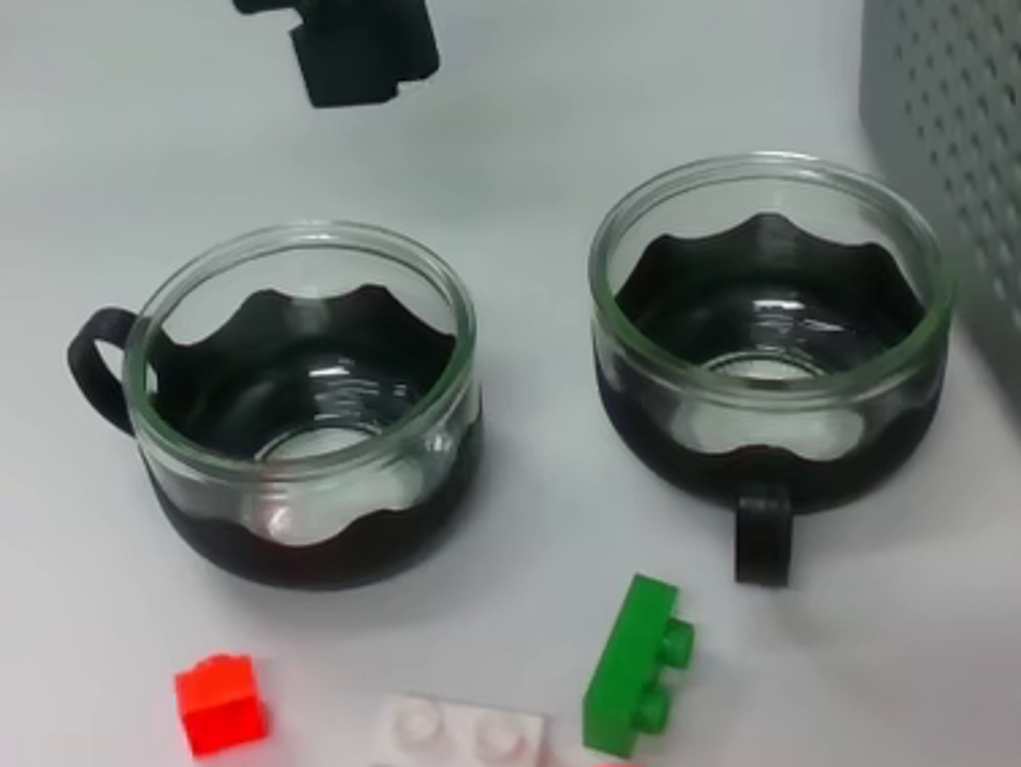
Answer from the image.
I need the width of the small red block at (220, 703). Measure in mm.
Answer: About 15 millimeters across.
